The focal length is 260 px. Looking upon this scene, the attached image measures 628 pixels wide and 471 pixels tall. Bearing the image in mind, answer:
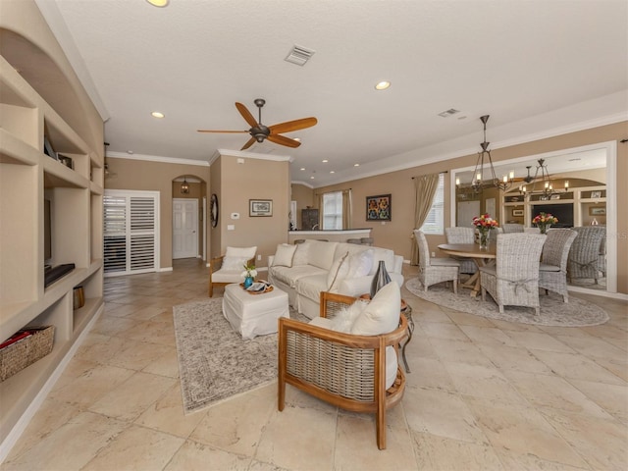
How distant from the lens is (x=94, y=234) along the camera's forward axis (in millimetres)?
3529

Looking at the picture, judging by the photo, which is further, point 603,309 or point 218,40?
point 603,309

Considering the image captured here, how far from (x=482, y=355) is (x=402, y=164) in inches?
223

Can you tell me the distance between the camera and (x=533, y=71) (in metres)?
2.81

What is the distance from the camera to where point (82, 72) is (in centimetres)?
271

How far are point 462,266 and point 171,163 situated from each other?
22.9ft

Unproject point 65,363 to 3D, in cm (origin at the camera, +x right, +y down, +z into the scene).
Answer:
(-209, 108, 215)

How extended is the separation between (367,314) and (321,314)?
3.00 ft

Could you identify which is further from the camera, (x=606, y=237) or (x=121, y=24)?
(x=606, y=237)

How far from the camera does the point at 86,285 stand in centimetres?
344

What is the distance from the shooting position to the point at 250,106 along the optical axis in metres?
3.56

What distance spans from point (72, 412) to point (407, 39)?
383 cm

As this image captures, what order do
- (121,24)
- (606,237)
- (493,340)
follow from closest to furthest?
(121,24)
(493,340)
(606,237)

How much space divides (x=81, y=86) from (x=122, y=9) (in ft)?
4.77

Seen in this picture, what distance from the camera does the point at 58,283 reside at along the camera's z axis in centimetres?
218

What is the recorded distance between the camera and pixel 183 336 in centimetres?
271

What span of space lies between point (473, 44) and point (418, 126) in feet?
6.84

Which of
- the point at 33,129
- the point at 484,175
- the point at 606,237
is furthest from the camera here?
the point at 484,175

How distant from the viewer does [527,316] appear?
3209 millimetres

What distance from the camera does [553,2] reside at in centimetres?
195

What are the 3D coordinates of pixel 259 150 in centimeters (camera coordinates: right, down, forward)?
(-124, -193, 582)

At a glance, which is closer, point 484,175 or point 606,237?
point 606,237

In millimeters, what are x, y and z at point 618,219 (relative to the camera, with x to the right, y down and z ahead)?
(4640, -247, 3893)
